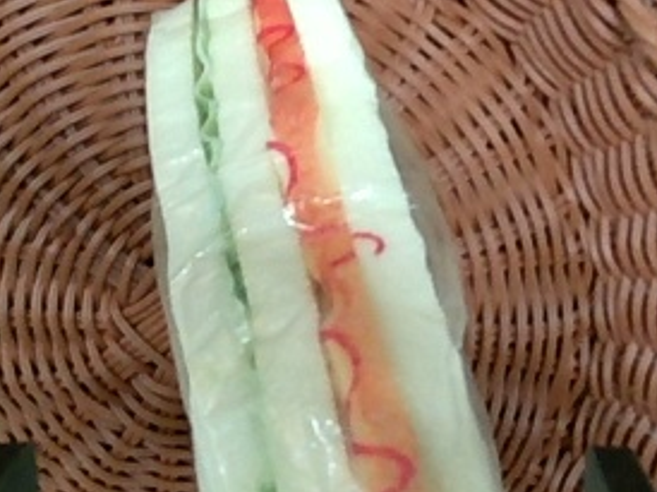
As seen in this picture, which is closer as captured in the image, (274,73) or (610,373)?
(274,73)

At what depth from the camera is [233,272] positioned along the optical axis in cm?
18.0

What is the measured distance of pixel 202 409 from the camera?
17.1 centimetres

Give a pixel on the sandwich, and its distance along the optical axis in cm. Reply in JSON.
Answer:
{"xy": [310, 272], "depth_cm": 17.4}

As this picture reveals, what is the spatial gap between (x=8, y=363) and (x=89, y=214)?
0.05m

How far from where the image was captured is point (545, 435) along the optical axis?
267 millimetres

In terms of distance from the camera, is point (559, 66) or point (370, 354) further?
point (559, 66)

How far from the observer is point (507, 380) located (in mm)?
262

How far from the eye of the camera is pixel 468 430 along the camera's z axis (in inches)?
6.32

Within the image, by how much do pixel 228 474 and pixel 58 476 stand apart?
0.13 meters

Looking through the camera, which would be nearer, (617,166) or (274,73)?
(274,73)

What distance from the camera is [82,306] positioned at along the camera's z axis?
264 mm

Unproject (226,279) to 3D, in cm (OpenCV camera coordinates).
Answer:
(-1.9, 0.6, 18.0)

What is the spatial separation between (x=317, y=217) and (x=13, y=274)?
0.395 feet

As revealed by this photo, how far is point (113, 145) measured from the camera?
254 millimetres

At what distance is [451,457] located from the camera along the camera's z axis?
0.16m

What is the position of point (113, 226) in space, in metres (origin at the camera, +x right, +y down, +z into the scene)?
(-0.058, -0.006, 0.259)
